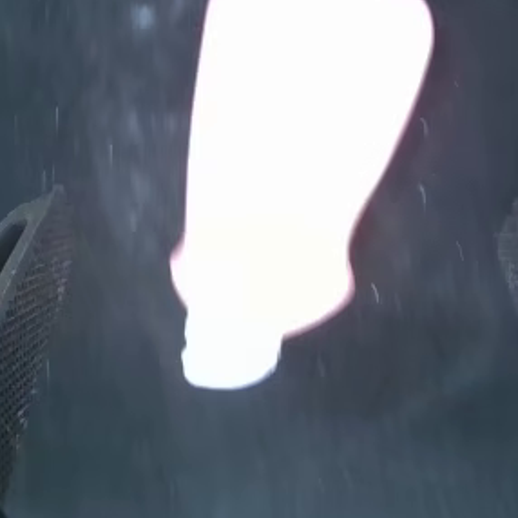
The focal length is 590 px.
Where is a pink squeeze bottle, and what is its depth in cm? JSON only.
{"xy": [316, 37], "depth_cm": 12.8}
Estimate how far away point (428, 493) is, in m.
0.208
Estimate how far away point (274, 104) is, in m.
0.135
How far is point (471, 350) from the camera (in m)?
0.186
